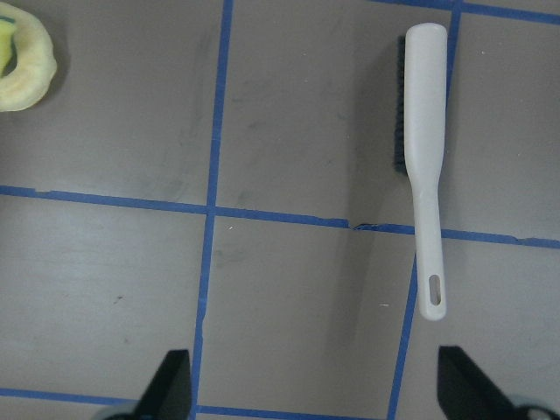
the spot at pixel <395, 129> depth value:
43.5 centimetres.
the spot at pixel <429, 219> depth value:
39.0 centimetres.
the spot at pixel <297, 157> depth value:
43.6 centimetres.
